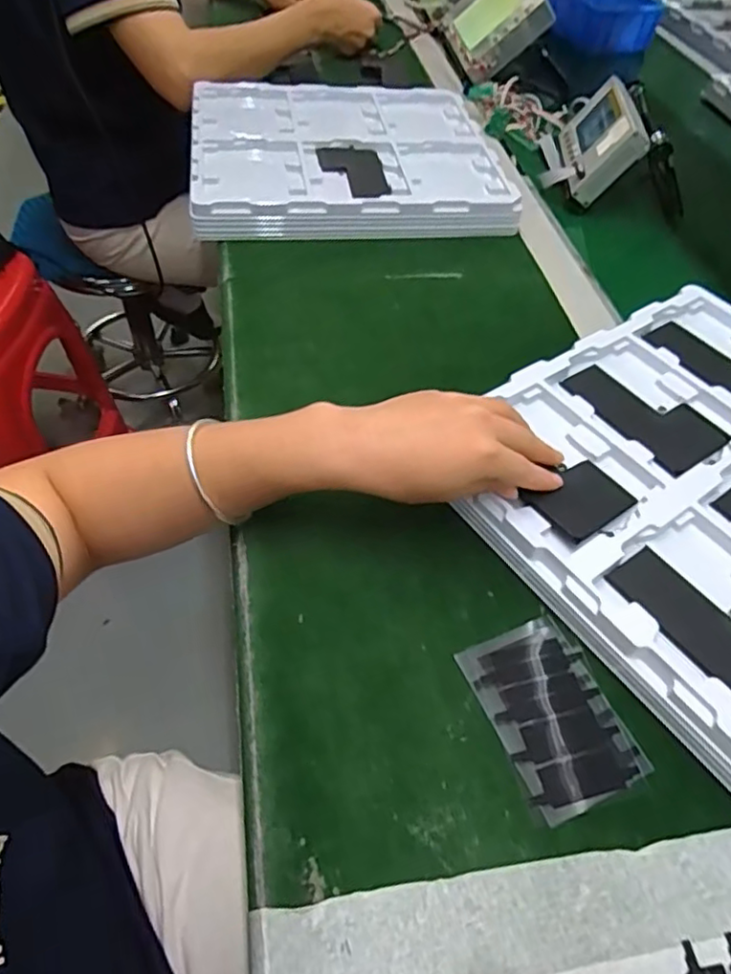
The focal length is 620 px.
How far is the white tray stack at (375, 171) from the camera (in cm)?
69.9
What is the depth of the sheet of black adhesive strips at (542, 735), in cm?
33.2
